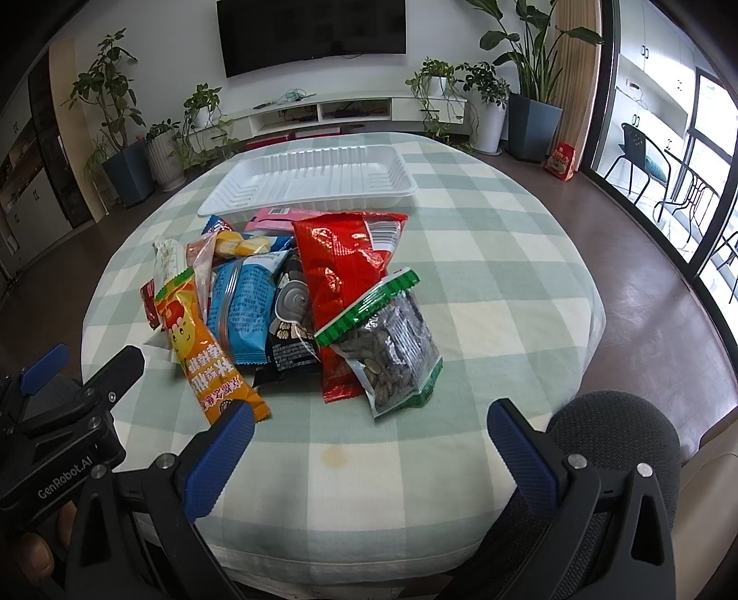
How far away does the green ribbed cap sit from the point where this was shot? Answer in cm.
no green ribbed cap in view
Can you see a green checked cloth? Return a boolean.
true
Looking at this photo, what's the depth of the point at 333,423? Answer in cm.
16.7
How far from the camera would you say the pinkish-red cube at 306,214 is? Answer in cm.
not in this picture
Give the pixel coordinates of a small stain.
335,457
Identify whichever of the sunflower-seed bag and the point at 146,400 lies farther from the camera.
point at 146,400
